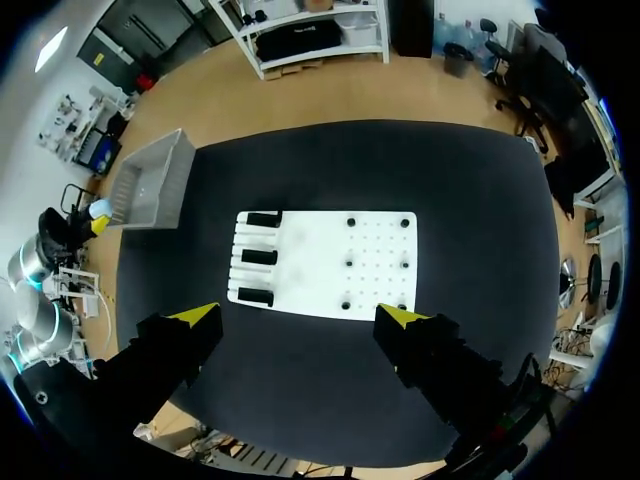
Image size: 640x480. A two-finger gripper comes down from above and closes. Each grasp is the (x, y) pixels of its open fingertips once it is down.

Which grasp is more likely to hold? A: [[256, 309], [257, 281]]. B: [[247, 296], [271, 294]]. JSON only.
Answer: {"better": "A", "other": "too_narrow"}

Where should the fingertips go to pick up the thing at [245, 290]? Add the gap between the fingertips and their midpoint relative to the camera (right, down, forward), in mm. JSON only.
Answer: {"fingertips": [[257, 308], [261, 282]], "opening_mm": 43, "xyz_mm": [-74, 98, 318]}

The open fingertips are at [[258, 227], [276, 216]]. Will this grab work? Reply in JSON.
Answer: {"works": false, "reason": "too_narrow"}

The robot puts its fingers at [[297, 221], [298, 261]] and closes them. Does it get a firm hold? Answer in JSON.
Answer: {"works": false, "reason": "misses"}

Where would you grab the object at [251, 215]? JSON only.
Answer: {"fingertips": [[267, 234], [269, 209]]}

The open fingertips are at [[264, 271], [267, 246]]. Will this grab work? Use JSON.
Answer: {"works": true}

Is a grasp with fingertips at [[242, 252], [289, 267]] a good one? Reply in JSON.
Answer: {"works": true}

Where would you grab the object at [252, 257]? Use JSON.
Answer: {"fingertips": [[264, 271], [266, 245]]}

